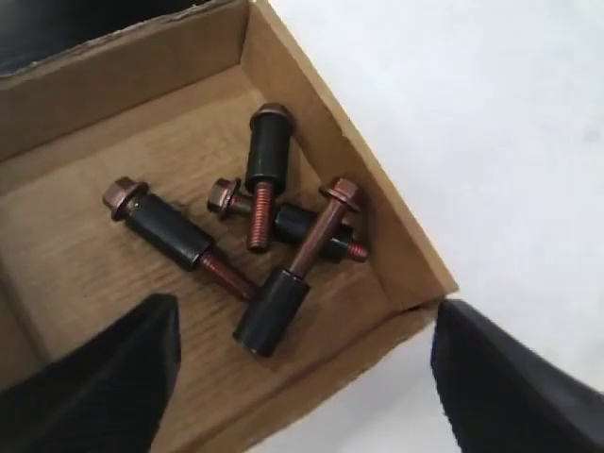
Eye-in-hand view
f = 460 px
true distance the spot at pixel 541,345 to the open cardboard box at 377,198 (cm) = 10.9
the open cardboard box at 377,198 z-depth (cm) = 18.5
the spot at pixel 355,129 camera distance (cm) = 19.0
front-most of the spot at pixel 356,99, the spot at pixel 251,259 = spot at pixel 251,259
